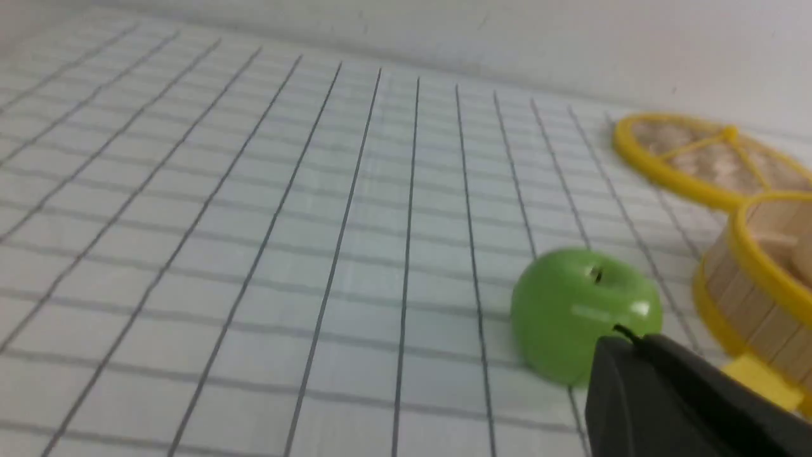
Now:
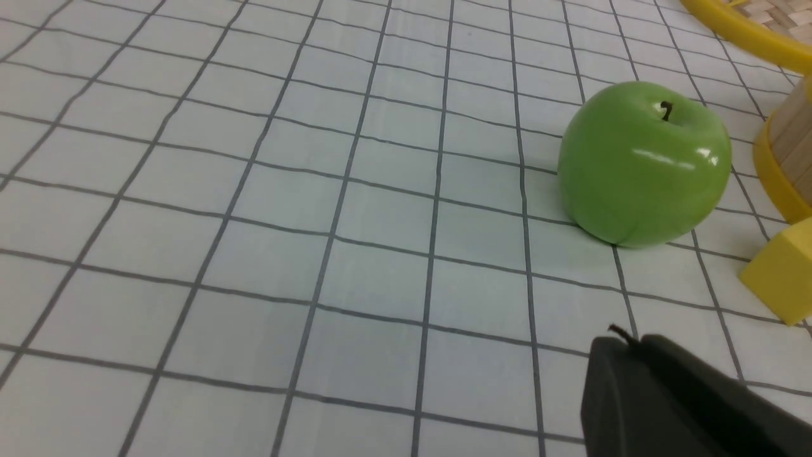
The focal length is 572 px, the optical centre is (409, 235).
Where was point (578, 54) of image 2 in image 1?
[526, 207]
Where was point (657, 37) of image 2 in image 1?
[598, 189]
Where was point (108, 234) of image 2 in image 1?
[88, 404]
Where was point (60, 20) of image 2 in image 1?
[57, 202]
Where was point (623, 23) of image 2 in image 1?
[567, 179]
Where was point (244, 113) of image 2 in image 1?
[221, 280]
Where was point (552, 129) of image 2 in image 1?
[505, 280]
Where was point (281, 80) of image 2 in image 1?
[256, 248]
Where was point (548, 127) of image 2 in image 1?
[502, 278]
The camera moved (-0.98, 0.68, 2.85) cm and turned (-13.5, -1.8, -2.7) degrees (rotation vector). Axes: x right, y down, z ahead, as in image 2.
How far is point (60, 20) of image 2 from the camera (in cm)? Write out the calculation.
In image 1: (57, 202)
Lens distortion: small
Without the rotation = (57, 202) rotated by (13.5, 1.8, 2.7) degrees = (71, 47)
Parallax in y = 47 - 20 = 27 px
Pixels from centre = 47 - 235 = -188 px
Depth = (focal length * move down - pixels from centre * move ahead) / parallax = (572 * 0.68 - (-188) * 2.85) / 27 = (388.96 - (-535.8)) / 27 = 924.76 / 27 = 34.3 cm
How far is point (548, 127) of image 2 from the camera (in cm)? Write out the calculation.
In image 1: (502, 278)
Lens distortion: small
Without the rotation = (502, 278) rotated by (13.5, 1.8, 2.7) degrees = (523, 147)
Parallax in x = 523 - 548 = -25 px
Pixels from centre = 523 - 409 = 114 px
Depth = (focal length * move right - pixels from centre * move ahead) / parallax = (572 * (-0.98) - 114 * 2.85) / (-25) = (-560.56 - 324.9) / (-25) = -885.46 / (-25) = 35.4 cm
